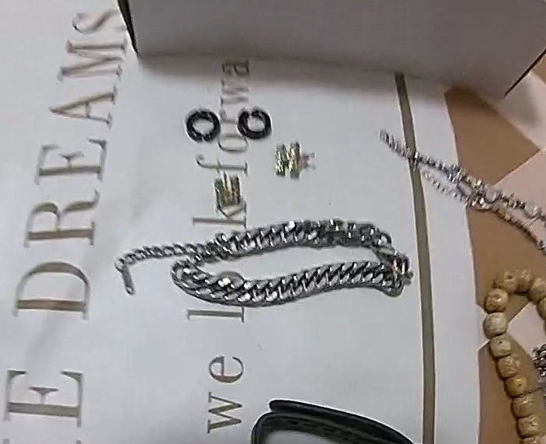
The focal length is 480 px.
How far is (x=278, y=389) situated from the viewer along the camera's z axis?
15.2 centimetres

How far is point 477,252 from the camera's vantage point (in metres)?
0.18

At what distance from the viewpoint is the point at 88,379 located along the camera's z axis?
0.475ft

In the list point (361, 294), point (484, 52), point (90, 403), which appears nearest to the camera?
point (90, 403)

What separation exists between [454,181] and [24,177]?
17.5cm

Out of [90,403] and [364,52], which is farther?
[364,52]

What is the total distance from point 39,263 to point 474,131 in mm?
193

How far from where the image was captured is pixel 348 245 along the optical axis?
0.18 meters

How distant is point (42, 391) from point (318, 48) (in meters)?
0.18

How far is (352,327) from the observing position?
0.16 m

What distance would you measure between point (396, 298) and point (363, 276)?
16mm

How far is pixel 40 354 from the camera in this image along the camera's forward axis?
0.477 feet

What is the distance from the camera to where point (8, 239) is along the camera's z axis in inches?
6.28

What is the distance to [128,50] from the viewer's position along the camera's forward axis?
7.83 inches

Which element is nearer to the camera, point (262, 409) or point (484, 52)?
point (262, 409)

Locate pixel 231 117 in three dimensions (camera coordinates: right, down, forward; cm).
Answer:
(-1.6, -4.3, 19.0)

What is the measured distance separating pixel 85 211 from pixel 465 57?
0.17 meters

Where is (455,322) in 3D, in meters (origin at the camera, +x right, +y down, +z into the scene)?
(0.070, 0.035, 0.170)

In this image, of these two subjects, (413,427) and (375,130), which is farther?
(375,130)

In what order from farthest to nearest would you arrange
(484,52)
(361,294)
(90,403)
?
(484,52), (361,294), (90,403)

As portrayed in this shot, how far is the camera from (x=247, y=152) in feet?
0.61

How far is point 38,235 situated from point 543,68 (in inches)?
10.72

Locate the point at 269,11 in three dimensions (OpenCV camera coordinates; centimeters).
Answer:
(0.0, -8.6, 17.9)
